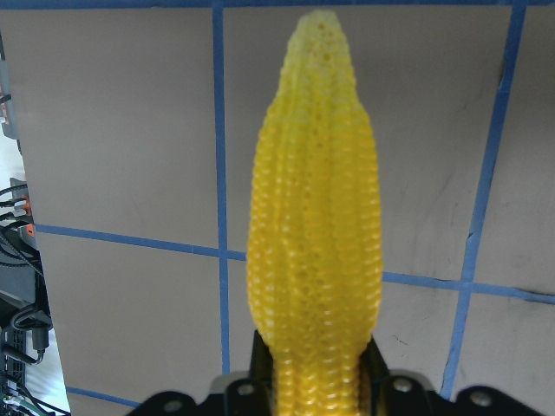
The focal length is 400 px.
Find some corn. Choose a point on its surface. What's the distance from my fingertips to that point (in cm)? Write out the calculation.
Where the fingertips would meet: pixel (310, 353), depth ≈ 16.0 cm
Corn: pixel (315, 268), depth ≈ 12.7 cm
Forward = object depth - fingertip depth = 12.7 - 16.0 = -3.3 cm
Right of the fingertips ≈ -0.1 cm
Down from the fingertips ≈ -3.9 cm
Straight-line distance = sqrt(forward^2 + right^2 + down^2) = sqrt((-3.3)^2 + (-0.1)^2 + (-3.9)^2) = 5.1 cm
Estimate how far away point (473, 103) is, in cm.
32.1
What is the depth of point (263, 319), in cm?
13.4
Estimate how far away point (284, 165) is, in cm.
12.9
